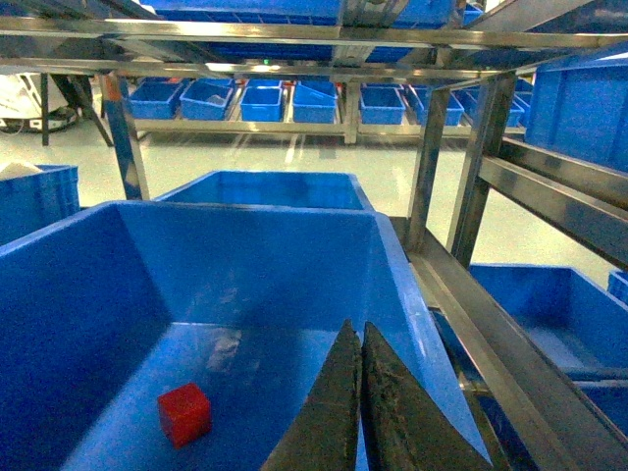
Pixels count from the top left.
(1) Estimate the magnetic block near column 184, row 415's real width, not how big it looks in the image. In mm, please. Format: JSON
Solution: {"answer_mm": 49}
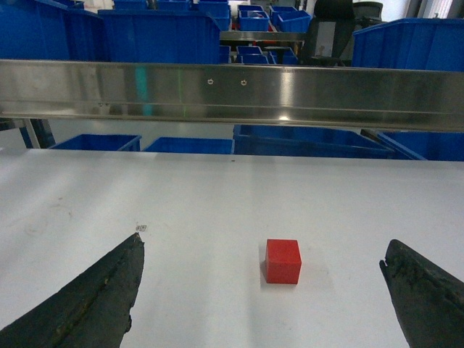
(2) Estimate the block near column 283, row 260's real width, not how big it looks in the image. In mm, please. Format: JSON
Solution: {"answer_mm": 38}
